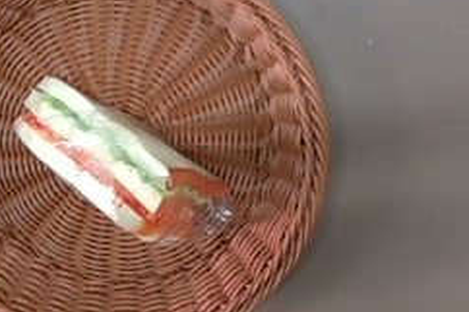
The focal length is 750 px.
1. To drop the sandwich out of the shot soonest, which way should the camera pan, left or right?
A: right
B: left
A
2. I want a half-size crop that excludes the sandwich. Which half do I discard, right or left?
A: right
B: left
B
